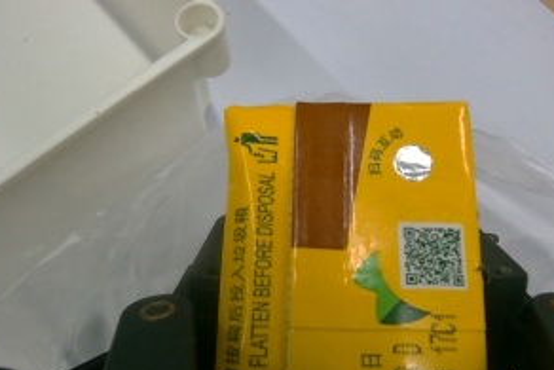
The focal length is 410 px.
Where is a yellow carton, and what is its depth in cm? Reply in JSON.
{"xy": [351, 369], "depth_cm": 6.9}
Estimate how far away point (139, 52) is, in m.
0.246
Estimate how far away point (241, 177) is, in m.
0.079
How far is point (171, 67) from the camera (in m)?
0.156
